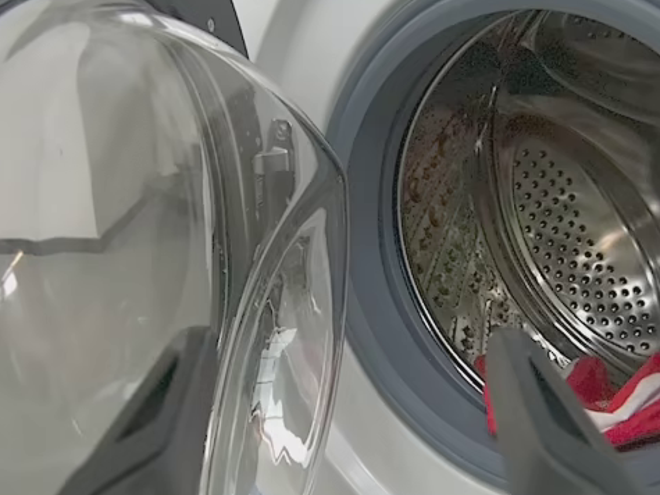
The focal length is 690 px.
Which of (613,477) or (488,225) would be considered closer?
(613,477)

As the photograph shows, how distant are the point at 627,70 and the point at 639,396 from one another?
0.376m

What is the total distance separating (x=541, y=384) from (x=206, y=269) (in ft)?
0.754

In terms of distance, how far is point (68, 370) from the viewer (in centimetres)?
24.2

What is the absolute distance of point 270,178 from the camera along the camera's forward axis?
34.3cm

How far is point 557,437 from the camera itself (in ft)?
0.262

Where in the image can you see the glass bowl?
(70, 267)

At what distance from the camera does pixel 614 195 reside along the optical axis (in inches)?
29.46

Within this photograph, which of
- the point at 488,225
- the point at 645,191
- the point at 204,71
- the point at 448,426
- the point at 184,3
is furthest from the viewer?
the point at 488,225

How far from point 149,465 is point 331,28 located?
44.8 centimetres

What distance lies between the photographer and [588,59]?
72.7cm

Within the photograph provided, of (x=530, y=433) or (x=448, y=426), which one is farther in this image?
(x=448, y=426)

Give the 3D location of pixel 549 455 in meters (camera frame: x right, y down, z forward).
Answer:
(0.025, 0.024, 0.077)

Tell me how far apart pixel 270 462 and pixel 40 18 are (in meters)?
0.221

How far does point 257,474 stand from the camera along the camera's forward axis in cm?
32.6

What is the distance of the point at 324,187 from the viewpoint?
1.254 feet

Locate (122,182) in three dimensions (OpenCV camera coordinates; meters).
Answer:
(-0.082, -0.025, 0.270)

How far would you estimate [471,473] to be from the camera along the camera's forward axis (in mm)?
482
